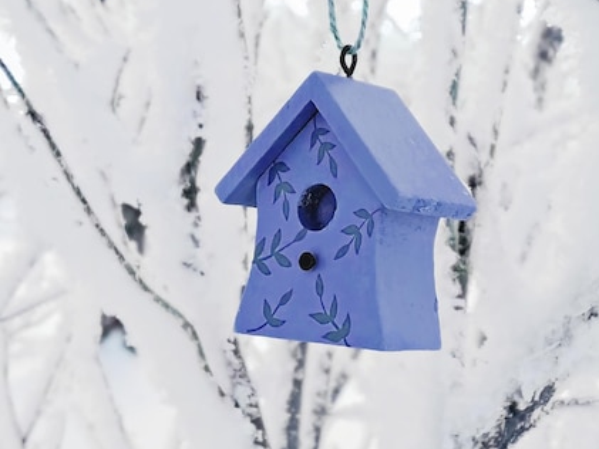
Width of the birdhouse at (345, 220) greater than 0.04 m?
(1) No
(2) Yes
(2) Yes
Tell me the actual length of the birdhouse front wall at (315, 247).
(1) 0.05 m
(2) 0.11 m
(1) 0.05 m
Can you tell how far the birdhouse side wall at (407, 282) is from the camera?
(1) 0.31 m
(2) 0.15 m
(1) 0.31 m
What is the real-world size of the birdhouse roof at its longest? Round it.
0.05 m
Any idea how far the birdhouse front wall at (315, 247) is from the birdhouse at (345, 220)? Round it.
0.01 m
